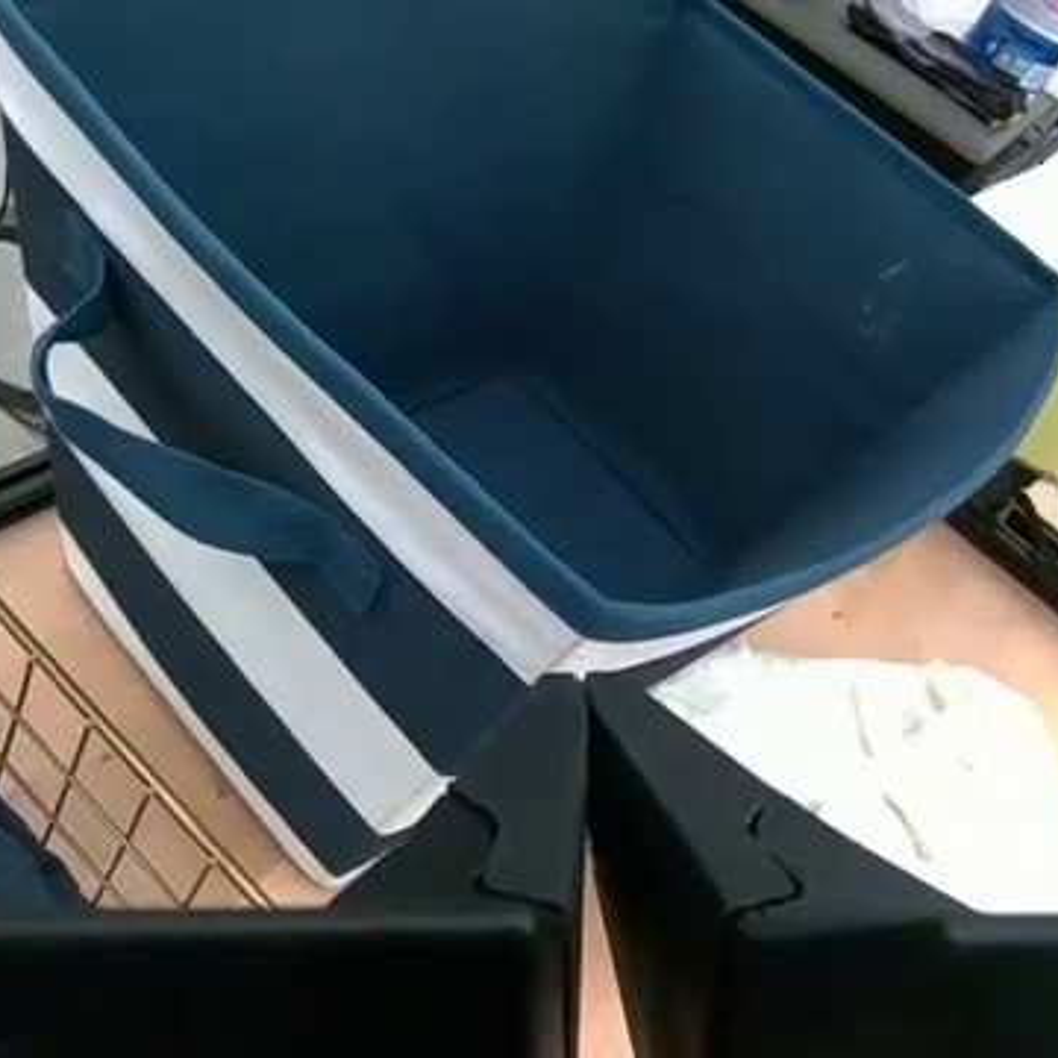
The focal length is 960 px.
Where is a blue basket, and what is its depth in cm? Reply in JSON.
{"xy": [548, 342], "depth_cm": 63.4}
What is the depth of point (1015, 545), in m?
0.760
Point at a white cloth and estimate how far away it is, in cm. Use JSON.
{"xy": [906, 747], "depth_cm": 50.4}
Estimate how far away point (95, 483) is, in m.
0.372
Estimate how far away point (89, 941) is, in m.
0.035
